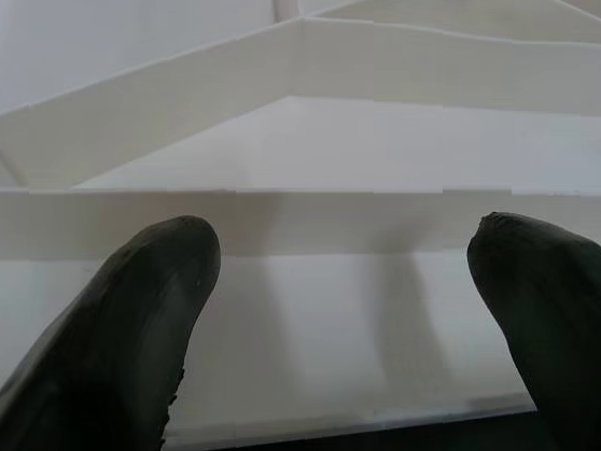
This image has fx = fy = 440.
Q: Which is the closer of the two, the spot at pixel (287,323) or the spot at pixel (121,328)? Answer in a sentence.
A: That would be the spot at pixel (121,328).
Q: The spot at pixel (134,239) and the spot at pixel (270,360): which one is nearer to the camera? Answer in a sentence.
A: Pretty sure it's the spot at pixel (134,239).
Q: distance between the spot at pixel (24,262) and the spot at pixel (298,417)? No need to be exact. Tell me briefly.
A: 0.08 meters or so.
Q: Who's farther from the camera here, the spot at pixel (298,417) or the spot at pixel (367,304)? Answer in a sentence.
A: The spot at pixel (367,304) is further away.
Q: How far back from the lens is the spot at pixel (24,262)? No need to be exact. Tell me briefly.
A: Roughly 0.12 meters.
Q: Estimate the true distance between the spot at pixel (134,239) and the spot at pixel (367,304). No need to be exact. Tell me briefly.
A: roughly 0.07 meters
